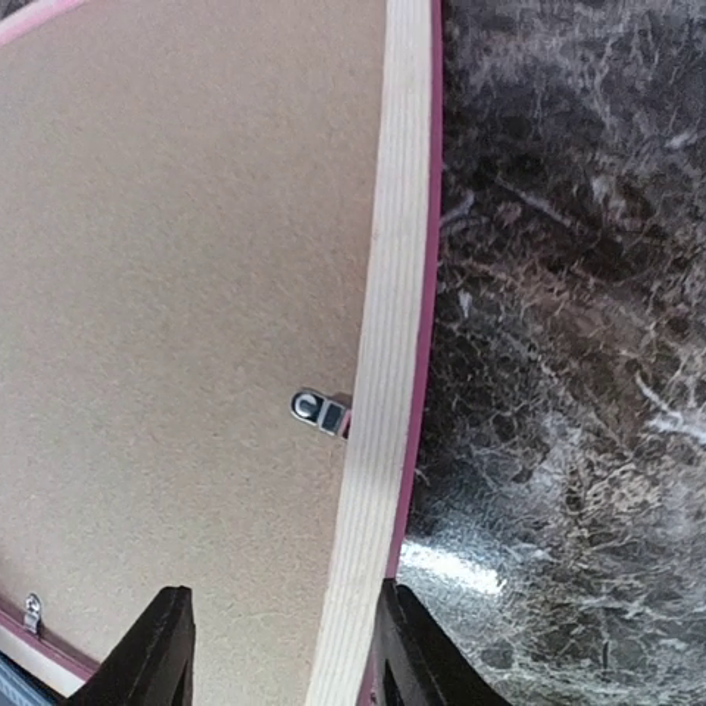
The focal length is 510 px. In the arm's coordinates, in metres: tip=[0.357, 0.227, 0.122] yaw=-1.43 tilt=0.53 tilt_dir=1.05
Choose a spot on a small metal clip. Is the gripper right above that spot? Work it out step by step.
Small metal clip: at (33, 603)
Where the gripper would land: (346, 531)
Gap right in the picture ≈ -0.137 m
Gap up in the picture ≈ -0.070 m
Picture right, in the arm's axes = (cos(yaw), sin(yaw)) = (cos(-1.43), sin(-1.43)) = (0.140, -0.990)
Picture up, in the arm's axes = (-sin(yaw), cos(yaw)) = (0.990, 0.140)
Move = gap right · picture right + gap up · picture up = -0.137 · (0.140, -0.990) + (-0.070) · (0.990, 0.140) = (-0.088, 0.126) m
New position = tip + move = (0.357, 0.227) + (-0.088, 0.126) = (0.269, 0.353) m
Distance to move = √((-0.088)² + 0.126²) = 0.154 m
Lined up (within 0.02 m)? 0.154 ≥ 0.02, so no
